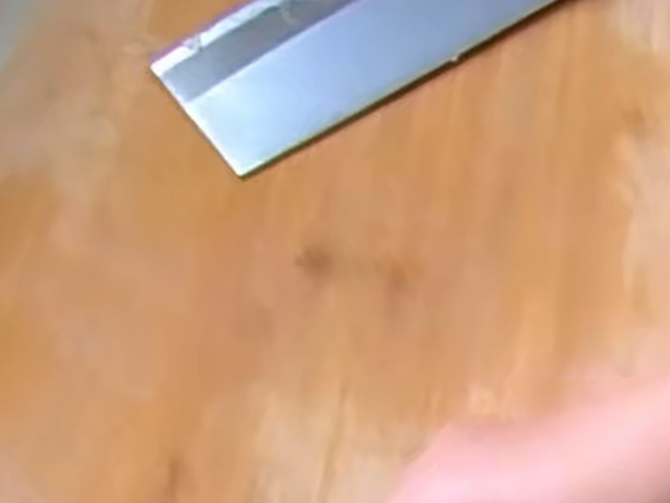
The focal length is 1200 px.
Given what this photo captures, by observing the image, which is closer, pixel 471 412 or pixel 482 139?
pixel 471 412

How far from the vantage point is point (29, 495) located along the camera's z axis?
497 mm

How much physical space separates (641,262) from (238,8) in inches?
9.57

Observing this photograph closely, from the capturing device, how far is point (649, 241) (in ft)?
1.796

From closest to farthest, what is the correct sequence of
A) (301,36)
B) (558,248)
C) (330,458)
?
(330,458), (558,248), (301,36)

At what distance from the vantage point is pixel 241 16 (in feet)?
2.014

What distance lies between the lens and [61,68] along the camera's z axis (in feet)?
1.998

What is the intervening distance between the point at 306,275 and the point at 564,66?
0.172m

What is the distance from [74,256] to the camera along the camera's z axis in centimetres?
54.6

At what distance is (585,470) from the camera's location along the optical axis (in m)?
0.355

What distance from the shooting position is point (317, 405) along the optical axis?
0.514m

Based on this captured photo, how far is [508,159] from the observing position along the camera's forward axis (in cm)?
57.4

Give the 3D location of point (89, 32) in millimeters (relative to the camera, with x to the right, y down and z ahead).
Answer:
(-127, -113, 622)

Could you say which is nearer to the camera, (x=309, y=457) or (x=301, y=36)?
(x=309, y=457)

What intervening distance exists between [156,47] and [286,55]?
0.221 ft

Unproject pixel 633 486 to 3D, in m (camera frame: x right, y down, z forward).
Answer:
(0.088, 0.069, 0.351)

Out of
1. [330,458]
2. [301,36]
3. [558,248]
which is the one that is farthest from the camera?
[301,36]

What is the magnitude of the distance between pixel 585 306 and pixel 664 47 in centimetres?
16.0

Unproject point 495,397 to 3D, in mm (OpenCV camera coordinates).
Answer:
(69, 63, 515)

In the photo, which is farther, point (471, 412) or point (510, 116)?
point (510, 116)

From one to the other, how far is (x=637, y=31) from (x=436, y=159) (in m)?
0.134

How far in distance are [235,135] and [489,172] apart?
0.125 m

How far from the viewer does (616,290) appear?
53.7 centimetres
